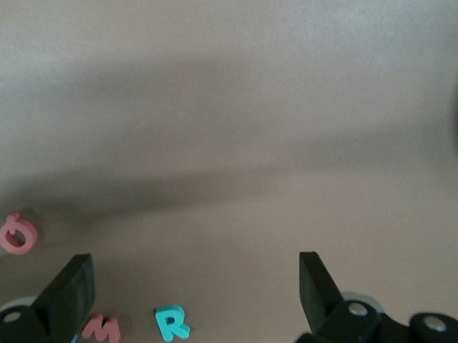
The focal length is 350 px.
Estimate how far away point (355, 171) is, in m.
0.294
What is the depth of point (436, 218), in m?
0.301
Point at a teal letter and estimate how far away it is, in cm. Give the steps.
Pixel: (170, 316)
Edge pixels: (159, 327), (184, 319)
Apparent size = √((184 − 159)² + (327 − 319)²) = 26 px
Physical size ≈ 2.5 cm
Distance from the camera = focal length × physical size / apparent size = 350 × 2.5 / 26 = 33.7 cm
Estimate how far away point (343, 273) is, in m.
0.316
